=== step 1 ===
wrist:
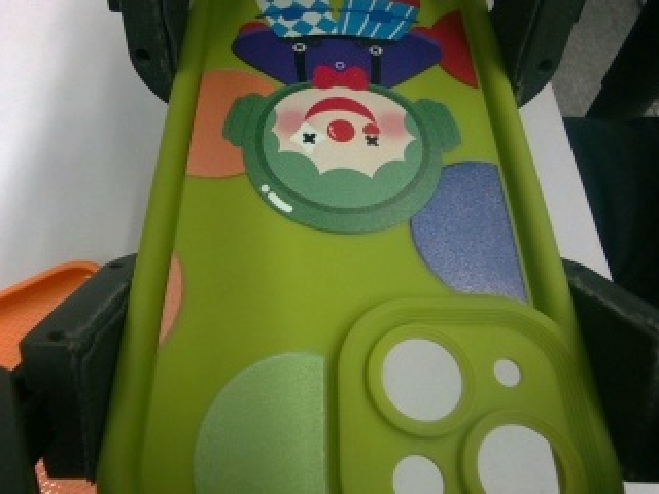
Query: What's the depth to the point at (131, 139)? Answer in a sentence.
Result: I'd say 176 mm.
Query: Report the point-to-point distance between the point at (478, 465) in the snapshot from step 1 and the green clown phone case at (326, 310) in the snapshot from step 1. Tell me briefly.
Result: approx 27 mm
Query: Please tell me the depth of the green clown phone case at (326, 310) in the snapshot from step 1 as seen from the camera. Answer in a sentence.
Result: I'd estimate 64 mm.
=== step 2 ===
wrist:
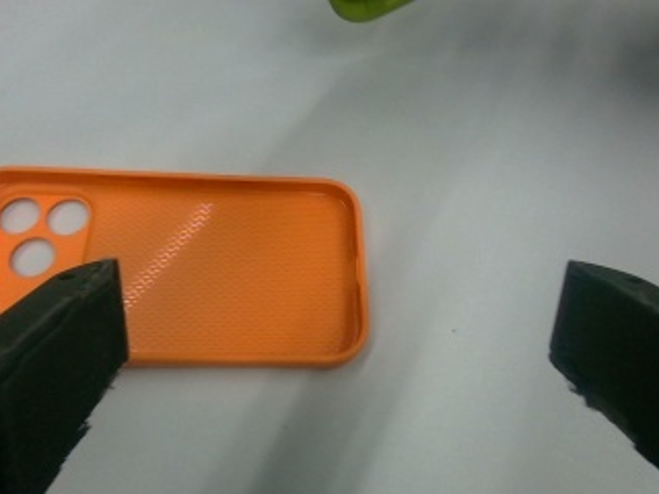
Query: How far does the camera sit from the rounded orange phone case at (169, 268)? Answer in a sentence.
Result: Its depth is about 166 mm.
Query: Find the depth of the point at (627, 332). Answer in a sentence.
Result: That's 76 mm.
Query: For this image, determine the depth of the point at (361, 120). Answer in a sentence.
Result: I'd estimate 210 mm.
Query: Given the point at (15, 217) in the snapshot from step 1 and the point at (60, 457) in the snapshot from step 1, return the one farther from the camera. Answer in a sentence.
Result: The point at (15, 217) in the snapshot from step 1 is the more distant one.
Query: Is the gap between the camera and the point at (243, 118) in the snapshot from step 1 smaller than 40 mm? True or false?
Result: false
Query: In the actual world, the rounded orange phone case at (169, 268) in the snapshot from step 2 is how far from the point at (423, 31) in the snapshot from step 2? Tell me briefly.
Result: Close to 182 mm.
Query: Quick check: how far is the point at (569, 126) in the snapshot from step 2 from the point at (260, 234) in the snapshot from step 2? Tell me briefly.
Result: Somewhere around 160 mm.
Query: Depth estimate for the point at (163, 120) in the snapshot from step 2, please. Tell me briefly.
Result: Roughly 197 mm.
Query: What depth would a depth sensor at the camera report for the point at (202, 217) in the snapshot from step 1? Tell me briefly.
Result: Maybe 69 mm.
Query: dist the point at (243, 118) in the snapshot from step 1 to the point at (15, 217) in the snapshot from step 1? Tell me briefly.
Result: Straight line: 130 mm.
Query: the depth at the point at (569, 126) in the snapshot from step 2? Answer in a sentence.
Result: The point at (569, 126) in the snapshot from step 2 sits about 223 mm away.
